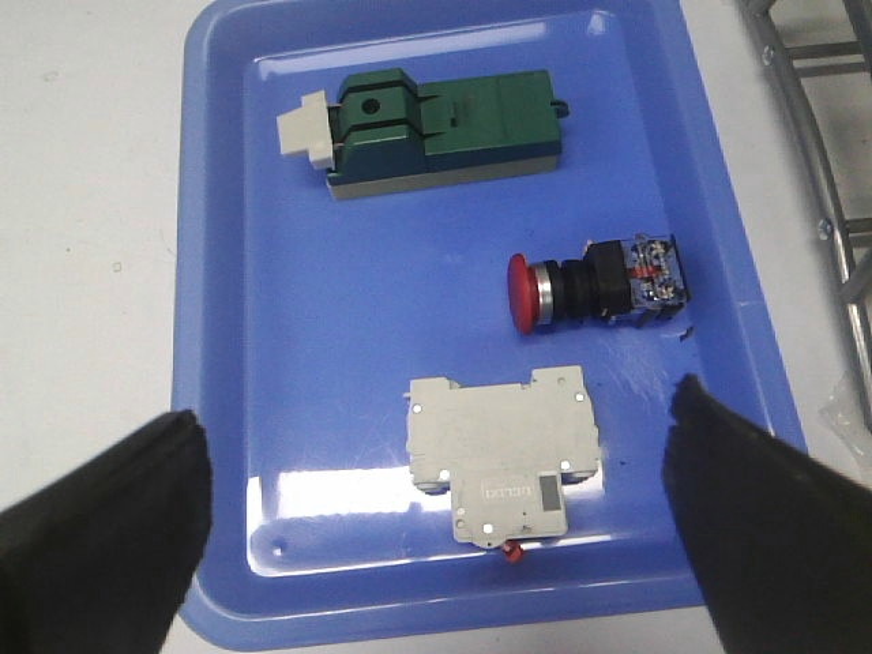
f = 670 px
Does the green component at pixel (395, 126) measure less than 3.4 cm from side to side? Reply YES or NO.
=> NO
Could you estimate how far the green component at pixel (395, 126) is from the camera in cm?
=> 31 cm
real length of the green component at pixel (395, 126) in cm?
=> 12 cm
